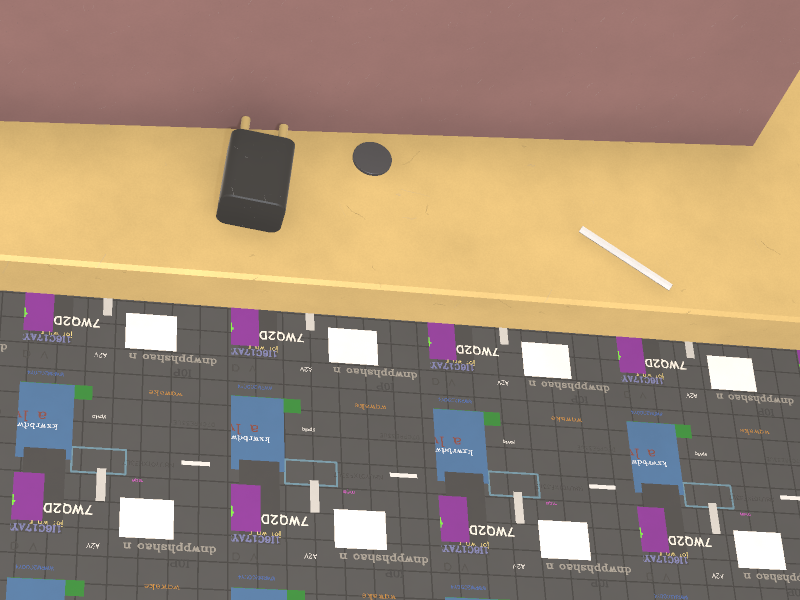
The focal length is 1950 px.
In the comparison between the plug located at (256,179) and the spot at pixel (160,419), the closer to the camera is the plug located at (256,179).
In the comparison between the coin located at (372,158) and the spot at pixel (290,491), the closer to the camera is the coin located at (372,158).
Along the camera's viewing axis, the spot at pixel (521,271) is 38.0 inches out.
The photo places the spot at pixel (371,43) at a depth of 36.5 inches.
